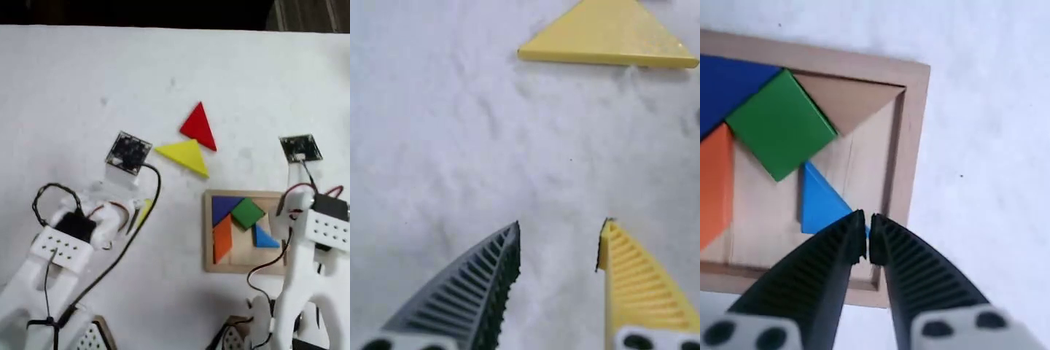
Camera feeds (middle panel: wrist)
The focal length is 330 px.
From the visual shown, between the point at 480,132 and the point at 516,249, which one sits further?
the point at 480,132

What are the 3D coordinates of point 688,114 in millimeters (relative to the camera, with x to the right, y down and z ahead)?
(77, -28, 155)

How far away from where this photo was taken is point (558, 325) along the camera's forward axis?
0.15 meters

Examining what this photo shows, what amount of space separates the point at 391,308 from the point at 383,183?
5.9 centimetres

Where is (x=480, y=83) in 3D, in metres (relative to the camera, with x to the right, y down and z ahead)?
(-0.022, -0.045, 0.162)

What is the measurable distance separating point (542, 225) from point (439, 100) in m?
0.08

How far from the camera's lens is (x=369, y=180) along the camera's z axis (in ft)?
0.54

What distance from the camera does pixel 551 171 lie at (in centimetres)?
15.8

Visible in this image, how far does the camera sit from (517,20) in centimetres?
16.2

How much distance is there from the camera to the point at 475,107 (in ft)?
0.53

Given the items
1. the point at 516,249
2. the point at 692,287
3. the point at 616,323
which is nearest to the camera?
the point at 616,323

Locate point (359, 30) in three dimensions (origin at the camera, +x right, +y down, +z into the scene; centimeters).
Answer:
(-8.5, -7.4, 17.1)

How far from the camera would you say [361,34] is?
171mm

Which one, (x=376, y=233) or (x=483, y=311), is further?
(x=376, y=233)

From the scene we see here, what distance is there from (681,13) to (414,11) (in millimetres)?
131

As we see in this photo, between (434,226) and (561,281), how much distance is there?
0.07m

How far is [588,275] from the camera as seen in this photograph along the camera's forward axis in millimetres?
154

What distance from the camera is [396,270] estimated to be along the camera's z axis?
6.28 inches

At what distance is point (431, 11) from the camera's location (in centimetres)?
16.7

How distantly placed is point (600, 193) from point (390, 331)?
4.13 inches

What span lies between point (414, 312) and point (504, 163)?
0.274ft

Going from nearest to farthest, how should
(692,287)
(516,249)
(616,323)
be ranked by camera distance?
(616,323)
(516,249)
(692,287)

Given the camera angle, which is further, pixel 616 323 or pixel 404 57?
pixel 404 57
